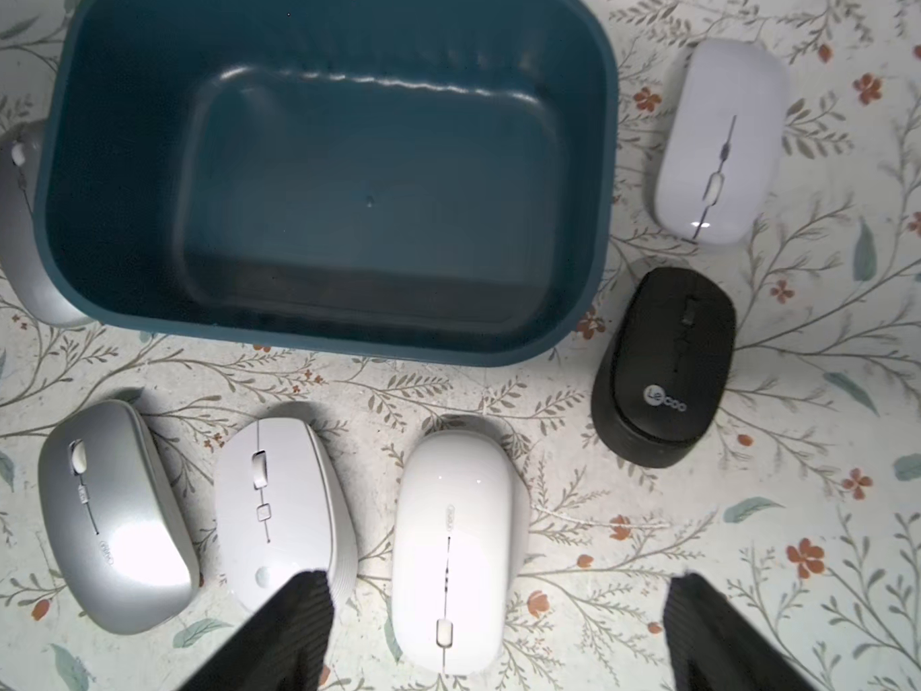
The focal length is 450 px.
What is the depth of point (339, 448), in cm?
24.7
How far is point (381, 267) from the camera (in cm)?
25.0
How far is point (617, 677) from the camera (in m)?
0.236
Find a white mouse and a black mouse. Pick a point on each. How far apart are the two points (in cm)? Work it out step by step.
White mouse: at (726, 132), depth ≈ 23.8 cm
Black mouse: at (664, 370), depth ≈ 22.2 cm
Offset in the image plane ≈ 12.2 cm
Depth offset = 23.8 − 22.2 = 1.6 cm
Straight-line distance = √(offset in the image plane² + depth offset²) = √(12.2² + 1.6²) = 12.3 cm
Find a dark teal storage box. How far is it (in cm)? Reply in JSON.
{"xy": [332, 132], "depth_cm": 25.6}
